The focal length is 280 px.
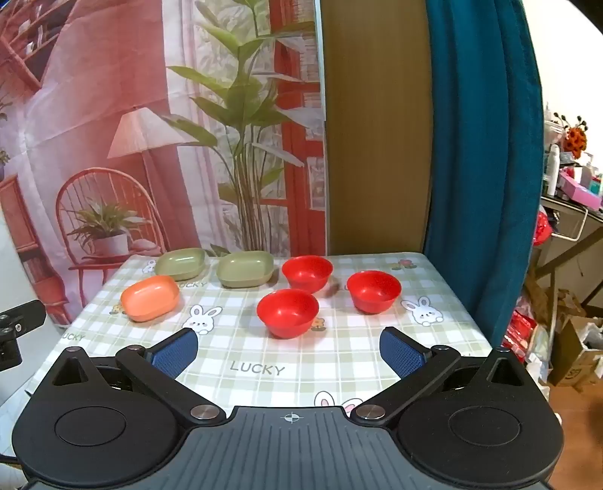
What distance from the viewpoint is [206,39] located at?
0.53 meters

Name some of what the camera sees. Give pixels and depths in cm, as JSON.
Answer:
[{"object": "blue curtain", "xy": [482, 151], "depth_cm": 46.9}, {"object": "orange plate", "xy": [150, 298], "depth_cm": 61.8}]

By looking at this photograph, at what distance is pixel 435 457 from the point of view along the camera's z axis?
1.54 inches

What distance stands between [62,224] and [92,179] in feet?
0.76

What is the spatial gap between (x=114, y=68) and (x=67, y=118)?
0.22 meters

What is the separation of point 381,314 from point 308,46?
0.65 meters

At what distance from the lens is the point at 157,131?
2.115 ft

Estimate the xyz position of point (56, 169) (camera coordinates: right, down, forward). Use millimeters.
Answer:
(-746, -293, 646)

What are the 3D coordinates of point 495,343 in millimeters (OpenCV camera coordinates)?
(438, 176, 473)

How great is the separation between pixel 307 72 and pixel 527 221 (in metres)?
0.58

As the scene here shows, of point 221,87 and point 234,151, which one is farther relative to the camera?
point 234,151

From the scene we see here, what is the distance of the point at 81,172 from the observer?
2.200 feet

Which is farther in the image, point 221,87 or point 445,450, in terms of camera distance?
point 221,87

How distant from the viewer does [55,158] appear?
62.8 cm

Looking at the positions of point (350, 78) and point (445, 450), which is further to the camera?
point (350, 78)

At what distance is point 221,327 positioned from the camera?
22.16 inches

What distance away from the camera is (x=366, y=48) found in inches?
21.64

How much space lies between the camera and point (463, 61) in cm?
42.5
